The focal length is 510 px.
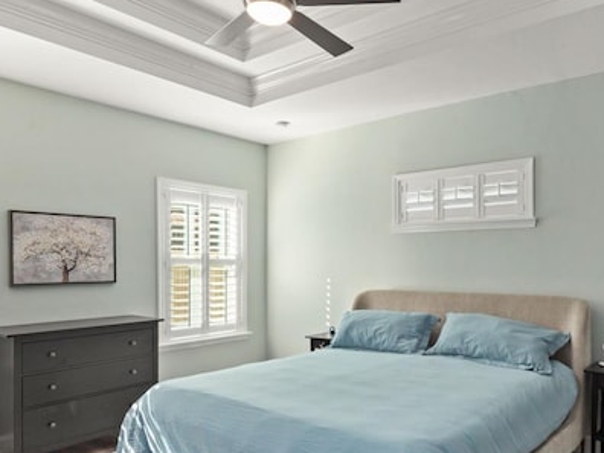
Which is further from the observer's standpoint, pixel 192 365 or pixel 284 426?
pixel 192 365

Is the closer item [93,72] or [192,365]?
[93,72]

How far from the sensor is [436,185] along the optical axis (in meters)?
4.38

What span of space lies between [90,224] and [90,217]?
0.06 metres

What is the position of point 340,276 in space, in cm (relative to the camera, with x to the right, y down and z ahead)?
(40, 51, 515)

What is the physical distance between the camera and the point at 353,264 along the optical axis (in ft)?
16.6

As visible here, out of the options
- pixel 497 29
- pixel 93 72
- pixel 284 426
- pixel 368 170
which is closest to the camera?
pixel 284 426

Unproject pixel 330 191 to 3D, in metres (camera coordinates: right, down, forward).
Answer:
(0.31, -0.35, 5.30)

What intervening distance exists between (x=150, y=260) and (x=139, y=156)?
94 cm

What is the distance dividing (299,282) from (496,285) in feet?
7.35

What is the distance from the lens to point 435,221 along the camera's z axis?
14.3 feet

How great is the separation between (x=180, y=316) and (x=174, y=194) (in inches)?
46.2

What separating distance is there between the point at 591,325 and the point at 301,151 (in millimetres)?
3370

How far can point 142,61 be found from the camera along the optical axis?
3794 millimetres

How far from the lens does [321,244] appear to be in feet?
17.6

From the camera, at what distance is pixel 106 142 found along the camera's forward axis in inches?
183

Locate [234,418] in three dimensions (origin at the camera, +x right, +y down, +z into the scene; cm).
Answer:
(-32, 91, 244)

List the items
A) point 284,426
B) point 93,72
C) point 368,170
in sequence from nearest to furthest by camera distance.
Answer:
1. point 284,426
2. point 93,72
3. point 368,170

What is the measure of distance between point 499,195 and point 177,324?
320cm

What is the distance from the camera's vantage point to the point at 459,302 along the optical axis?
4.05 metres

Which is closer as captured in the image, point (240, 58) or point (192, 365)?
point (240, 58)

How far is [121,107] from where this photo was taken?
4.72m

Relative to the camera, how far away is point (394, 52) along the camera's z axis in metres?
3.48
